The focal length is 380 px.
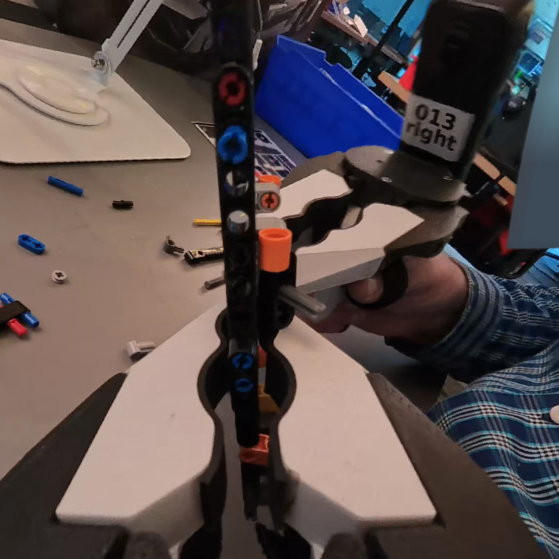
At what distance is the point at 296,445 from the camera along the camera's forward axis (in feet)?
0.235

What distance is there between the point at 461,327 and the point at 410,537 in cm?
28.8

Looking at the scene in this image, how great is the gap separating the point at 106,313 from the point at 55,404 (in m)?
0.068

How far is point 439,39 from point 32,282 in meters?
0.249

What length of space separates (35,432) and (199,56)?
1.933 ft

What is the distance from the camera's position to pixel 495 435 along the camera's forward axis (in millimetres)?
213

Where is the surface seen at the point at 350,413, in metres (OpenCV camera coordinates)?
(0.015, 0.030, 0.081)

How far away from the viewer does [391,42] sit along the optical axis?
17.642 ft

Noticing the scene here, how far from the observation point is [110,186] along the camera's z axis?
12.46 inches

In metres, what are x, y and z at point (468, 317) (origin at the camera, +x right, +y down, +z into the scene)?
(0.149, 0.034, 0.315)

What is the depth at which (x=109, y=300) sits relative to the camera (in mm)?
233

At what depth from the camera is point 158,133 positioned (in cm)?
42.1

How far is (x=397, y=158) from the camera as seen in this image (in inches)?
10.18

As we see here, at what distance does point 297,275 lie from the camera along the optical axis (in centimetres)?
16.6

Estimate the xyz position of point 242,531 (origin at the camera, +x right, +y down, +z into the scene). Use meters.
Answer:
(-0.019, 0.129, 0.175)

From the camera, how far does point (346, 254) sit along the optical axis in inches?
6.90

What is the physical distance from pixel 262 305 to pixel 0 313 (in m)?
0.151
